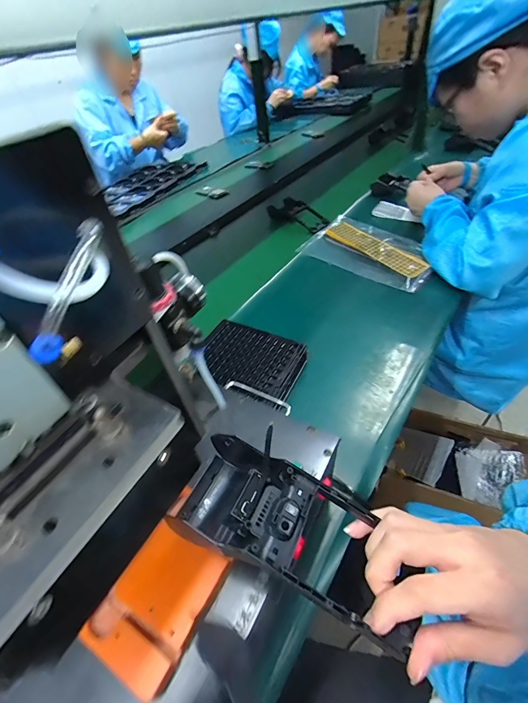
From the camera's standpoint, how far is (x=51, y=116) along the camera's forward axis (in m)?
2.014

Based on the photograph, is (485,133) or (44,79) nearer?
(485,133)

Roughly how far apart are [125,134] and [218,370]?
59.20 inches

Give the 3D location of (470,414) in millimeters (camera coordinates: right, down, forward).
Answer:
(794, 244, 1277)

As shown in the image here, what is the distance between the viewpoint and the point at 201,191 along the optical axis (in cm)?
117.2

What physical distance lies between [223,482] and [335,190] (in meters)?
1.354

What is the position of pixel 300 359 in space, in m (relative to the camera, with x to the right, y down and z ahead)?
(0.057, 0.013, 0.515)

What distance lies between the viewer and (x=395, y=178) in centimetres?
94.6

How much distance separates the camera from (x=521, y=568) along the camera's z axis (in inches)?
8.31

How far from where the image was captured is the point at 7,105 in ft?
6.152

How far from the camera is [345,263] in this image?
0.761m

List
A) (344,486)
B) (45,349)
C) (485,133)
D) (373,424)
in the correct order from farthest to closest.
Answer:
(485,133), (373,424), (344,486), (45,349)

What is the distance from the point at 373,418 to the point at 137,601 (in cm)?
35.8

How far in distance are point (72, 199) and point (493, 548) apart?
32.9 centimetres

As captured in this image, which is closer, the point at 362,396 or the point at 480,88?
the point at 362,396

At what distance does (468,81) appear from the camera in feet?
2.216

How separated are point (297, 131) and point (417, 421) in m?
1.378

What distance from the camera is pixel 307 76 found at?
2.115 m

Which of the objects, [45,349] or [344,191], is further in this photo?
[344,191]

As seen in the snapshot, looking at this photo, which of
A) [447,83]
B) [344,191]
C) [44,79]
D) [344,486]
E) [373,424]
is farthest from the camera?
[44,79]

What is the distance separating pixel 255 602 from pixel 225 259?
0.873 metres

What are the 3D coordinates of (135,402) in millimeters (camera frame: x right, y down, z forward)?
(-81, 32, 207)

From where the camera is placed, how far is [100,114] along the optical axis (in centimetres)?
139.3
